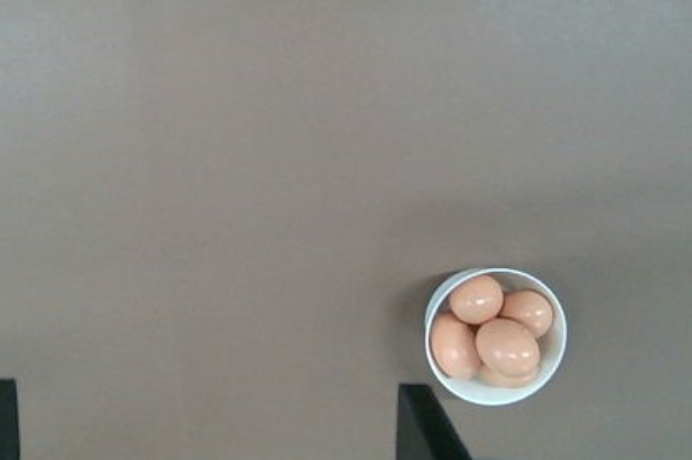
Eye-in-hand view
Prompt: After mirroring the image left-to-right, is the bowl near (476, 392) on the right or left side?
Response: left

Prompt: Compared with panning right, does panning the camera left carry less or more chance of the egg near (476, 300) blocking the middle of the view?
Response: less

